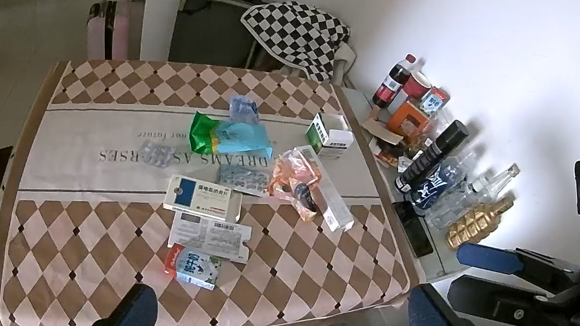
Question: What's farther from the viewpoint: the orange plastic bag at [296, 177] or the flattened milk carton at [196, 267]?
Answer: the orange plastic bag

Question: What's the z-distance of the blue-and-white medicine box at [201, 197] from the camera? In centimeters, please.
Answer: approximately 64.0cm

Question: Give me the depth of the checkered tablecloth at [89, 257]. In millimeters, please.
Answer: approximately 492mm

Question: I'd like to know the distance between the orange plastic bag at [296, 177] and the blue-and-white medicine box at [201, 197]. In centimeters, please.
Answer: approximately 23.8cm

